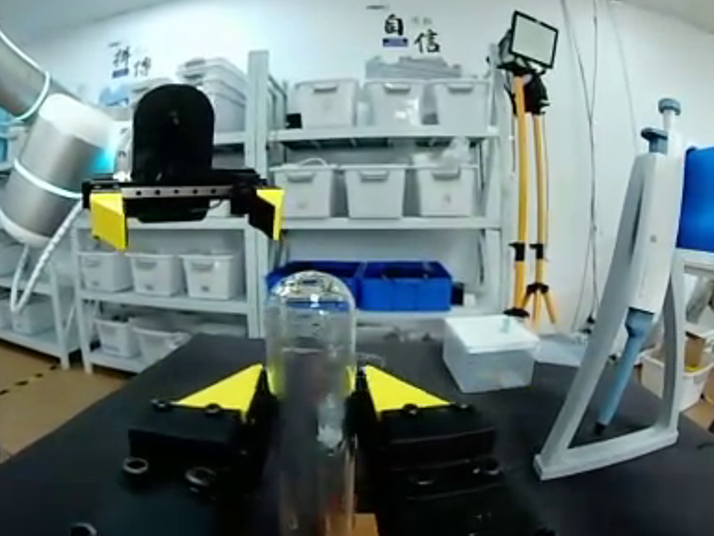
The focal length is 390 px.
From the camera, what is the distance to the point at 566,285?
2.299m

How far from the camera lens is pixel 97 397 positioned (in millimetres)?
1705

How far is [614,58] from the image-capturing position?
208.3cm

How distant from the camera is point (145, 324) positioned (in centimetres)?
203.2

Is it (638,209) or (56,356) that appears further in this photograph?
(56,356)

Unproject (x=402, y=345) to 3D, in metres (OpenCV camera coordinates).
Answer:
(0.079, 0.132, 0.662)

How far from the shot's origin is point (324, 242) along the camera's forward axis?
2.338 metres

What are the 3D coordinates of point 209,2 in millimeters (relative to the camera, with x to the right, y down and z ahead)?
(-1005, -1850, 2151)

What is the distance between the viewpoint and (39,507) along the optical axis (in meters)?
0.190

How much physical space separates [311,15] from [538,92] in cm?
150.5

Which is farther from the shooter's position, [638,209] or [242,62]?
[242,62]

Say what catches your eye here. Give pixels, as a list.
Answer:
- test tube (311, 335)
- upright tube (311, 389)

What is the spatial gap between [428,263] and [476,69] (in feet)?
4.075

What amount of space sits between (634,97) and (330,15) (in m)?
2.249

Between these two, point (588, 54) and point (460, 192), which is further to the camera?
point (588, 54)

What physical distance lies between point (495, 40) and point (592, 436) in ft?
8.201

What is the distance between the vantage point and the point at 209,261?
1.854 metres

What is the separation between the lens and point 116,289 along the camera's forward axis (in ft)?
6.273
